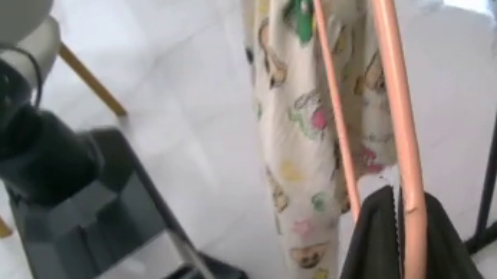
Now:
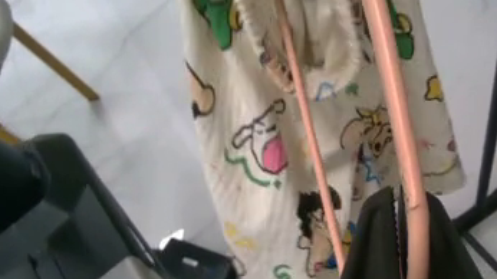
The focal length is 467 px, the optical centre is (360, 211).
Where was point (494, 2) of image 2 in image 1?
out of view
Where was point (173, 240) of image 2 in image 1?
hidden
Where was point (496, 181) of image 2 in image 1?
[495, 214]
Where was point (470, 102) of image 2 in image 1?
[475, 140]
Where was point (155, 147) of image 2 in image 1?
[176, 162]
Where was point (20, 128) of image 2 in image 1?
hidden
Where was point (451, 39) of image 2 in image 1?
[460, 81]
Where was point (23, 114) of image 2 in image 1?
hidden
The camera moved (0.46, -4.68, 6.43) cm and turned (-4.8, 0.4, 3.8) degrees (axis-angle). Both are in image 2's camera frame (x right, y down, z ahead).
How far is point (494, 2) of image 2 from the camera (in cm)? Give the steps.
Match in image 1: out of view, so can't triangulate
Depth by eye ≈ 156.3 cm
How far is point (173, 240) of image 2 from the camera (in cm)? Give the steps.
Match in image 1: hidden, so can't triangulate
Depth by eye ≈ 122.4 cm
